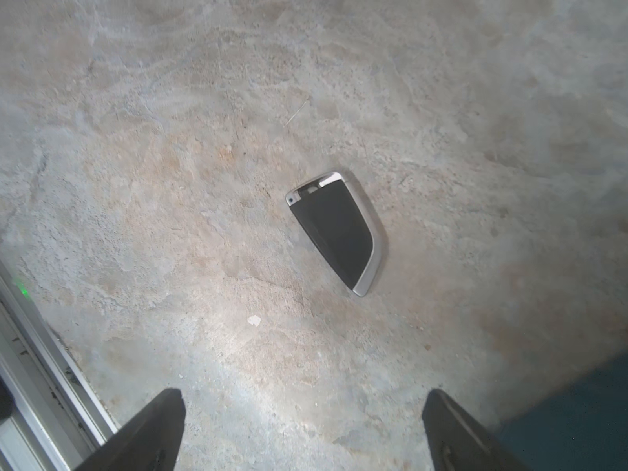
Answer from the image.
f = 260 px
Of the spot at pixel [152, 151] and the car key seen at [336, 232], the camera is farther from the spot at pixel [152, 151].
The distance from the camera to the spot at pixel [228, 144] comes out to 194 mm.
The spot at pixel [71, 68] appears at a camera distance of 203 mm.
